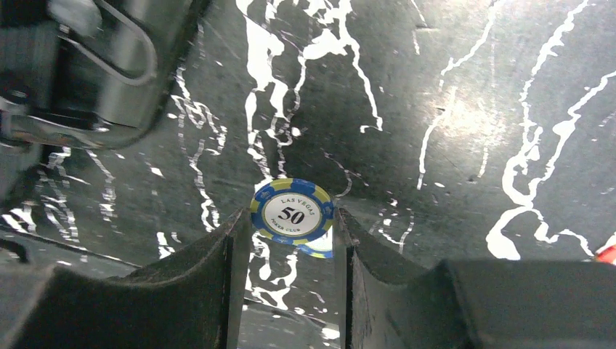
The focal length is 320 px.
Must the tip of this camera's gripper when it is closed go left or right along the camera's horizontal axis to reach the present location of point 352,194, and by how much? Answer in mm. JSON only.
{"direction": "right", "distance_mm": 33}

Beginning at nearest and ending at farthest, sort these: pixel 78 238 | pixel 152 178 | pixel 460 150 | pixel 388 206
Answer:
pixel 460 150 → pixel 388 206 → pixel 152 178 → pixel 78 238

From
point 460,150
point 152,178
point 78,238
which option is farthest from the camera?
point 78,238

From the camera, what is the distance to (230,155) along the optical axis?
18.2 centimetres

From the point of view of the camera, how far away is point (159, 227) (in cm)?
22.5

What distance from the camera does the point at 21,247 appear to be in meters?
0.279

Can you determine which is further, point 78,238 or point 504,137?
point 78,238

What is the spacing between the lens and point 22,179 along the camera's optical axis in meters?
0.198

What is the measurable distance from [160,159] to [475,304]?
0.649 ft

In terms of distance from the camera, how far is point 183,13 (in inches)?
5.28

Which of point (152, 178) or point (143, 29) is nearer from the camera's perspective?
point (143, 29)

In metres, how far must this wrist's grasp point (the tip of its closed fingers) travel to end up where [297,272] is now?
0.083

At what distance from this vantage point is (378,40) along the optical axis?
0.137 metres

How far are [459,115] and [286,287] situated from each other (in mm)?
160

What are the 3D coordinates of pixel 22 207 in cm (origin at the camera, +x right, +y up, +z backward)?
(-22.8, -2.4, -24.8)

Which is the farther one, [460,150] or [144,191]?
[144,191]

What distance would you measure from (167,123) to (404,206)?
14.2 cm

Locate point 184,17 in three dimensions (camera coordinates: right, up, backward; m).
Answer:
(-0.054, 0.070, -0.136)

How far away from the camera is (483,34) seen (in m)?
0.127

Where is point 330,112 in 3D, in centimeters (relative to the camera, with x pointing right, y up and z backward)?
(1.1, 3.3, -15.7)

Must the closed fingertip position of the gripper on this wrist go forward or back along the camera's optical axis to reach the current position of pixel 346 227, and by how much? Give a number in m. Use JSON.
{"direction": "back", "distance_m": 0.037}

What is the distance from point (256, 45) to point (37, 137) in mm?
117

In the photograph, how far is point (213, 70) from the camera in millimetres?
159

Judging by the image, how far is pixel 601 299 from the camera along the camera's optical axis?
3.1 centimetres

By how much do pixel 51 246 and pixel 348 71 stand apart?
0.291 metres

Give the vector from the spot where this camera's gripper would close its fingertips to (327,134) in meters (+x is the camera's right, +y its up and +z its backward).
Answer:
(0.018, 0.040, -0.014)

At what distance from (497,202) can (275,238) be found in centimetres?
11.5
